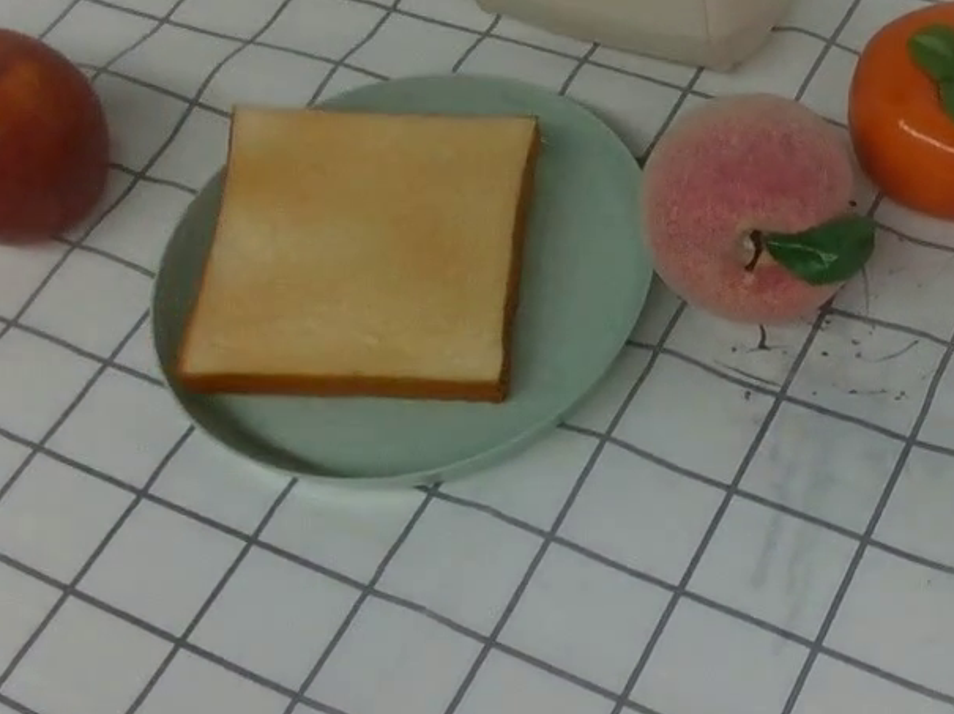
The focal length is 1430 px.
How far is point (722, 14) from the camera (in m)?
0.53
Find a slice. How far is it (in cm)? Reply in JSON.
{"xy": [361, 265], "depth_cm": 48.8}
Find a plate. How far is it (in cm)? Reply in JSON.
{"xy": [369, 443], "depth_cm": 48.6}
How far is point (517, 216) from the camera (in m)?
0.49
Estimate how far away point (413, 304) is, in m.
0.48
